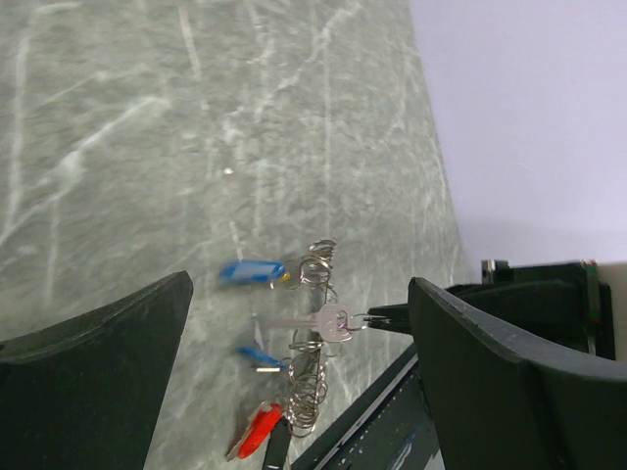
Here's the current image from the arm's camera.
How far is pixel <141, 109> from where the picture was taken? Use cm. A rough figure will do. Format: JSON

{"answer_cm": 27}

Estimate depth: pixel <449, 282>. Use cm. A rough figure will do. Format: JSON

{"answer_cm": 70}

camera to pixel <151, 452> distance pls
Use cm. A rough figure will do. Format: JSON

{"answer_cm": 23}

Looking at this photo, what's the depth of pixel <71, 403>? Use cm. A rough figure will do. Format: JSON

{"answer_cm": 8}

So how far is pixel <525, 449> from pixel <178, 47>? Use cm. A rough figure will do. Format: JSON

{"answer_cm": 33}

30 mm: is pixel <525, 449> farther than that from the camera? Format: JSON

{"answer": true}

